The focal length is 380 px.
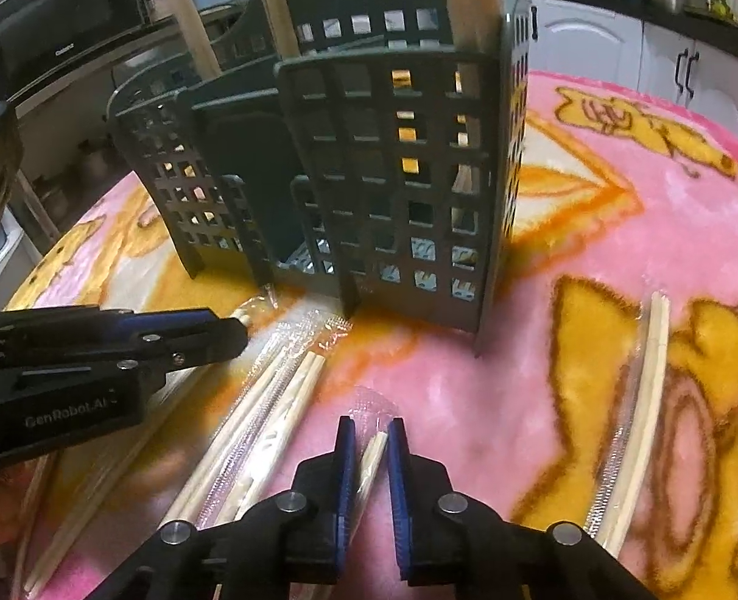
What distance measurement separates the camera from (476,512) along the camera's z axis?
0.072 metres

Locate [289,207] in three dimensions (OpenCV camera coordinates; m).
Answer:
(-0.036, -0.043, 0.166)

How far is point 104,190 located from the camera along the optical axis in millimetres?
801

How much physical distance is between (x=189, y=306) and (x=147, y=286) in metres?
0.052

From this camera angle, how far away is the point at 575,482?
10.0 cm

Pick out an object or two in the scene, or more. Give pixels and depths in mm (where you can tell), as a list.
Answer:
- dark green lattice utensil holder (405, 181): 108 mm
- microwave (58, 41)

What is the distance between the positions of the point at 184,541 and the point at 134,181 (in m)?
0.443

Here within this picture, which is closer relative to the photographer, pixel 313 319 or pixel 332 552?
pixel 332 552

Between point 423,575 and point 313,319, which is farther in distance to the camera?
point 313,319

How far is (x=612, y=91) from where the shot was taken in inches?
14.77

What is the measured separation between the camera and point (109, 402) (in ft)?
0.260

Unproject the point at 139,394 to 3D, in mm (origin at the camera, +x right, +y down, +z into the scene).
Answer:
(-64, 25, 87)

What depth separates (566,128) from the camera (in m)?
0.278

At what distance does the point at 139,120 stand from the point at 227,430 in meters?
0.142

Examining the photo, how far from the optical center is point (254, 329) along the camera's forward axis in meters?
0.168

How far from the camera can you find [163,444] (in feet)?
0.433

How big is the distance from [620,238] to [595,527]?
0.505 feet

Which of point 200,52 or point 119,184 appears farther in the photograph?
point 119,184
